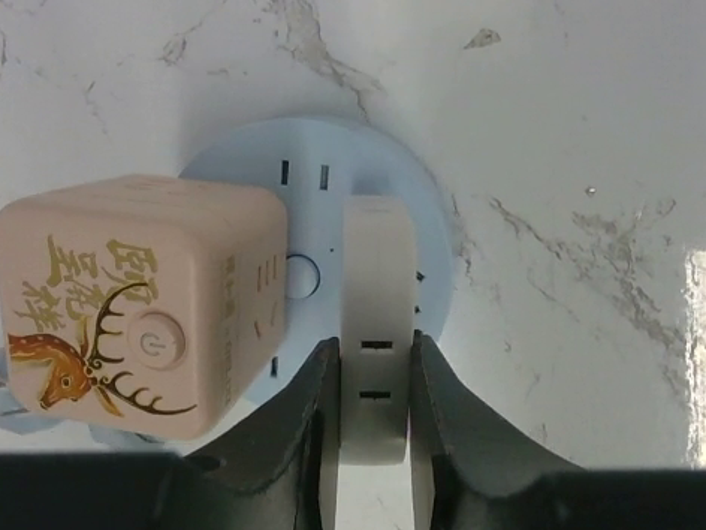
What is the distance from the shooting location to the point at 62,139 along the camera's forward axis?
23.7cm

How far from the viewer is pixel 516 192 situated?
20.2cm

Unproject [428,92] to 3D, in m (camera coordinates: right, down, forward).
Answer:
(0.026, -0.059, 0.202)

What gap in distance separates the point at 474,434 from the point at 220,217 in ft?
0.326

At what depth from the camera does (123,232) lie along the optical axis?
0.146 meters

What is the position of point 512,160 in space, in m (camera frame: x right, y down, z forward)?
(0.055, -0.036, 0.200)

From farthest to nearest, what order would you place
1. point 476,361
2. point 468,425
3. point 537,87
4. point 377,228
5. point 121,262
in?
point 476,361
point 537,87
point 121,262
point 377,228
point 468,425

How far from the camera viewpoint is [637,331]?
20.1 cm

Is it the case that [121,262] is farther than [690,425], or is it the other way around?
[690,425]

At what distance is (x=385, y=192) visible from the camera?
0.649ft

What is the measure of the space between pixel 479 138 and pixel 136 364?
13.0cm

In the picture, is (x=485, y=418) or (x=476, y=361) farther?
(x=476, y=361)

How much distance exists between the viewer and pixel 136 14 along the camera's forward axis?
220 mm

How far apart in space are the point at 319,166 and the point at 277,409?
0.117 meters

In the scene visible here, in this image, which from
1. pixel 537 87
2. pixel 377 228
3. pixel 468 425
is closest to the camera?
pixel 468 425

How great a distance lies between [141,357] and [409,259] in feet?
0.257

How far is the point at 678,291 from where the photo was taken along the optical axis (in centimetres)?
19.6

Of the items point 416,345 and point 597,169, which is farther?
point 597,169

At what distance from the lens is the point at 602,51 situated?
0.187m

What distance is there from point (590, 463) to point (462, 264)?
90mm

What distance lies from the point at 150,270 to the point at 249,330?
4.2 centimetres

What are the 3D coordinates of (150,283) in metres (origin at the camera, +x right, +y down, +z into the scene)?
(-0.050, 0.005, 0.148)

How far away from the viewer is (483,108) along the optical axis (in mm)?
199
